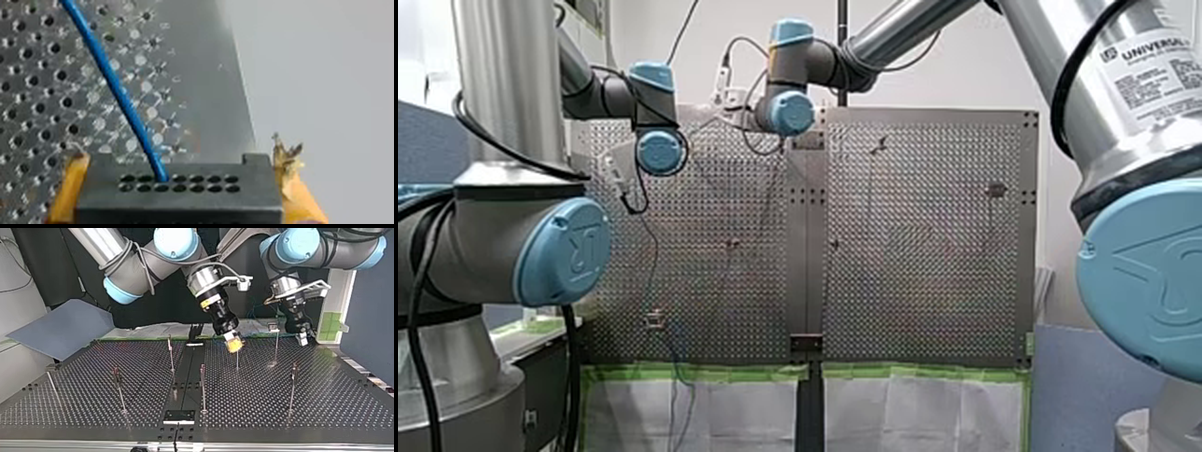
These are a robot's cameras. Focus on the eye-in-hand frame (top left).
**Question:** Quick one: depth of the spot at pixel (39, 199)?
**Answer:** 15.7 inches

**Question:** What's the distance between the spot at pixel (59, 104) and the spot at pixel (334, 199)?
**Answer:** 9.3 inches

**Question:** Find the depth of the spot at pixel (101, 36).
**Answer:** 16.4 inches

**Question:** Q: distance between the spot at pixel (17, 2) and the spot at pixel (101, 36)?
**Answer:** 2.7 inches

